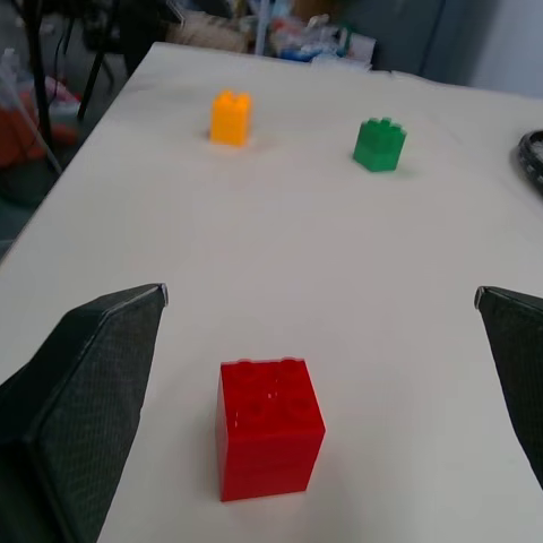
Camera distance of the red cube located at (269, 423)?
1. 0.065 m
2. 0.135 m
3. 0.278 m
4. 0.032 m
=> 2
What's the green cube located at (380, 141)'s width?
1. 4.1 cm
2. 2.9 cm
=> 1
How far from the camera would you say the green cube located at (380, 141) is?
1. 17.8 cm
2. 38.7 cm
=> 2
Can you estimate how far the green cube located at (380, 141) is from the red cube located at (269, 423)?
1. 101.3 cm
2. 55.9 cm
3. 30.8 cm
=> 3
